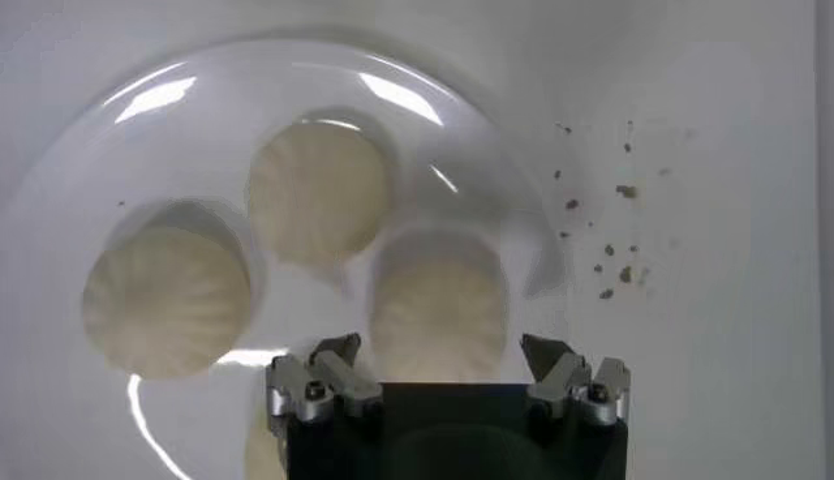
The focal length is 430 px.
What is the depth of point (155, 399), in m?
0.238
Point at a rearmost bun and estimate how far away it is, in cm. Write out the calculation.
Location: (438, 309)
Edges: (372, 320), (504, 320)
Apparent size = 504 - 372 = 132 px
True size: about 8.2 cm
Distance = focal length * true size / apparent size = 430 * 8.2 / 132 = 26.7 cm
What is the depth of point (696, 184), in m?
0.291
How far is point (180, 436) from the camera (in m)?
0.240
